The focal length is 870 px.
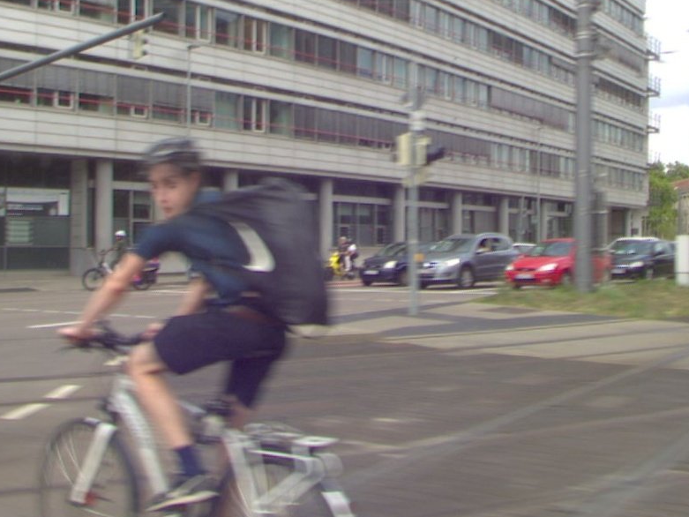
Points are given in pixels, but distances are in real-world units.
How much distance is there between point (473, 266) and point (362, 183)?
1902cm

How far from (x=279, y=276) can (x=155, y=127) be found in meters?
30.7

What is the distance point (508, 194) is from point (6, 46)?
110 feet

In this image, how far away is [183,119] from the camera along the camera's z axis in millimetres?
33813

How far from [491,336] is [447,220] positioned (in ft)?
121

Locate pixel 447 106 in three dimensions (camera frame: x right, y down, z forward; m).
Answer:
(5.76, -8.16, 48.01)

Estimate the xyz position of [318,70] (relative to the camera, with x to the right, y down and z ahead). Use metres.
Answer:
(-1.16, -8.29, 39.36)

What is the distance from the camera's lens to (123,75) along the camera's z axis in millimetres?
31775

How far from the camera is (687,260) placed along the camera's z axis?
25884 mm

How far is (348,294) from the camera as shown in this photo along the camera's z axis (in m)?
3.09

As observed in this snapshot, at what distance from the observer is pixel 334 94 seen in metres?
40.2

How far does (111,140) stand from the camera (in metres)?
31.4

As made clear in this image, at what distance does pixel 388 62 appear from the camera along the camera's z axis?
145 feet

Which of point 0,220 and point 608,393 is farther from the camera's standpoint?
point 0,220

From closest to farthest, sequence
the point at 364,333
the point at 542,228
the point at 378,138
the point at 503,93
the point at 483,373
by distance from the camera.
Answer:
the point at 364,333 → the point at 483,373 → the point at 378,138 → the point at 503,93 → the point at 542,228

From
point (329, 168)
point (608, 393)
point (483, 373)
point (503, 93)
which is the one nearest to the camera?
point (608, 393)

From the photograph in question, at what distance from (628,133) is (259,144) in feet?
150

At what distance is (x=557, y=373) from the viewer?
33.8 feet

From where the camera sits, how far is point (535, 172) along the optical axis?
5774 centimetres

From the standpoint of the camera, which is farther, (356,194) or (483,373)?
(356,194)

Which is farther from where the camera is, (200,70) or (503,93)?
(503,93)

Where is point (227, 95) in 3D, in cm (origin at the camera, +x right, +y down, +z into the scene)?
(-490, -652, 3592)

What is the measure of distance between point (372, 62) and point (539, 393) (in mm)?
35517
